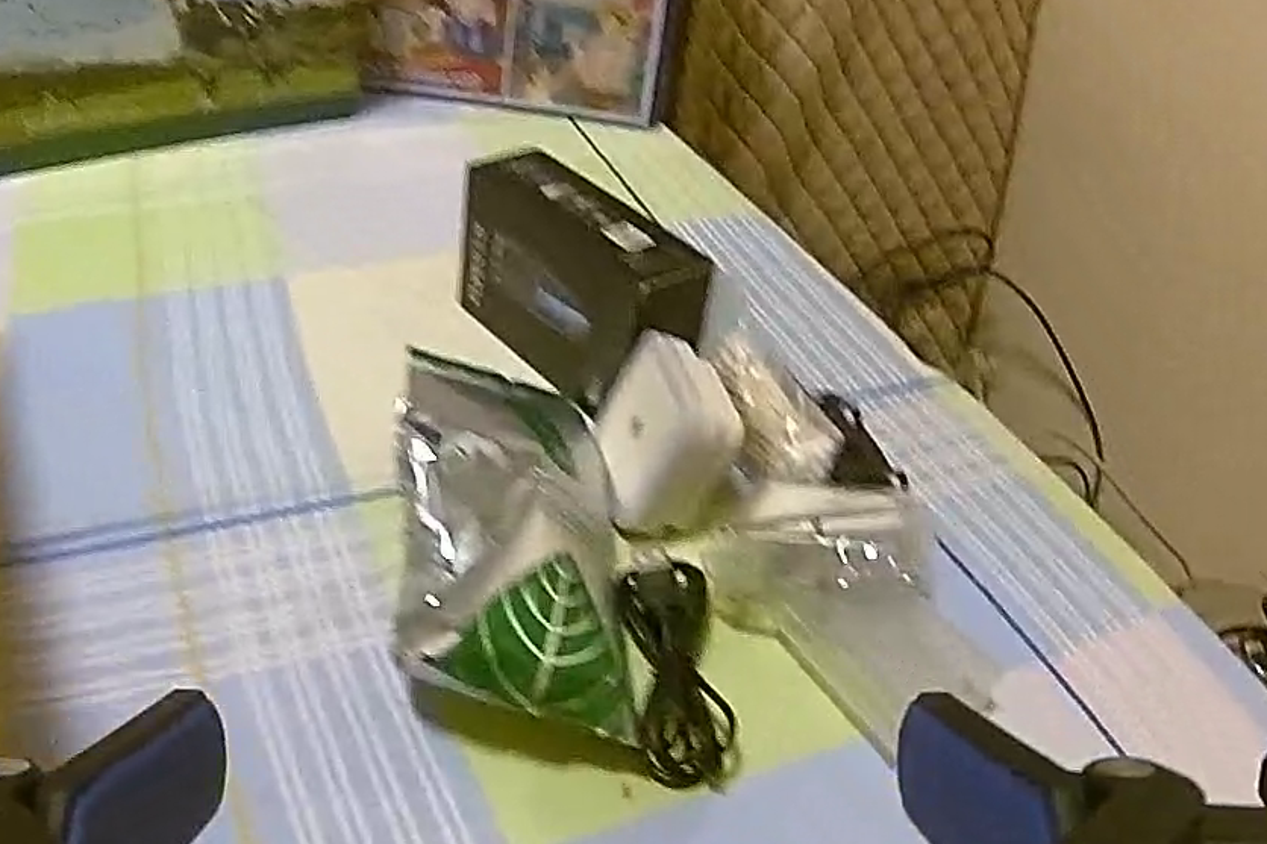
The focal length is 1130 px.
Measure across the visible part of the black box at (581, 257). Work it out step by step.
Actual span ≈ 8.6 cm
Edges: (516, 350), (621, 202)
Span in the image = √((621 − 516)² + (350 − 202)²) = 181 px
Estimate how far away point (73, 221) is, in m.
0.593
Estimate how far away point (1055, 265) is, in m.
1.046
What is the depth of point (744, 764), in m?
0.363
